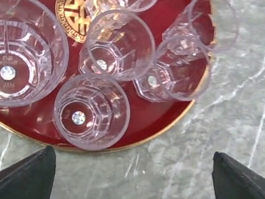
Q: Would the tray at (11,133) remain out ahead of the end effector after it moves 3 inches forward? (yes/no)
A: yes
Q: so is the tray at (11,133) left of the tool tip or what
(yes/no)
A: yes
